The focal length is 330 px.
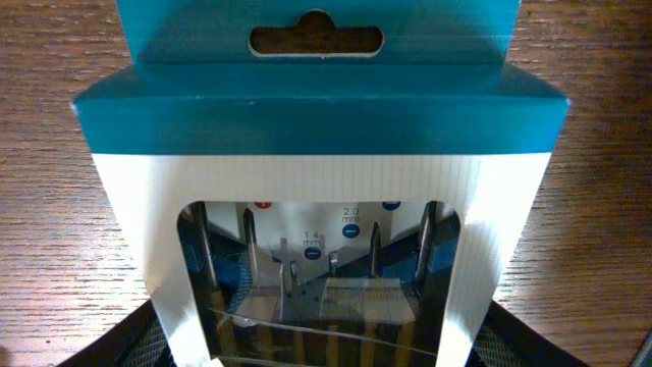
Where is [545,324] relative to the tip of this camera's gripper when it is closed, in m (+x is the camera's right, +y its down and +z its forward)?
(0.070, 0.011, 0.009)

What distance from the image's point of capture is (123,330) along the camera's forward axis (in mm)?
65

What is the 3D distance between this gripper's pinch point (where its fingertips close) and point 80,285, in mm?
74

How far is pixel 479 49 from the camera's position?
6.1 cm

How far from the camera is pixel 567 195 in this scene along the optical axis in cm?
8.3

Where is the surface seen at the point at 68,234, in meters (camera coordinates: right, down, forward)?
(-0.071, 0.014, 0.090)

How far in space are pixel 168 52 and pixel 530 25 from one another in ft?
0.231

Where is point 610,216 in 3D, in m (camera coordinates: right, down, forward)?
(0.074, 0.008, 0.085)

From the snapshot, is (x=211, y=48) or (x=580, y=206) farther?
(x=580, y=206)

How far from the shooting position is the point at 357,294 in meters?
0.081

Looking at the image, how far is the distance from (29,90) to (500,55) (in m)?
0.099

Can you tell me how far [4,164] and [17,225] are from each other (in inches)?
0.74

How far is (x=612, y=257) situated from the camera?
0.300 ft

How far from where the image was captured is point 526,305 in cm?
10.0

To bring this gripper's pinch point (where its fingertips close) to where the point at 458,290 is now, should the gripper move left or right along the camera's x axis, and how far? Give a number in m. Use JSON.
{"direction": "right", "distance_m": 0.027}

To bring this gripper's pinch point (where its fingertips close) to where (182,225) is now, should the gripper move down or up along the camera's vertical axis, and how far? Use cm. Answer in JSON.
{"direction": "up", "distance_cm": 2.6}

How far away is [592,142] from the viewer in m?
0.076

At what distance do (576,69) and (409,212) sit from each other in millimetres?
46

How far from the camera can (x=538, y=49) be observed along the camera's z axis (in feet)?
0.220

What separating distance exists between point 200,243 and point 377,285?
4.2 centimetres

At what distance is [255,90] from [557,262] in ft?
0.308

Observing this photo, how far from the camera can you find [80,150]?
0.079 meters

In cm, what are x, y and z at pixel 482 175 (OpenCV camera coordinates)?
(2.6, -0.1, 5.5)

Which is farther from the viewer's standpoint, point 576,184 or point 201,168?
point 576,184

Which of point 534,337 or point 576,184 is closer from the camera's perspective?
point 534,337
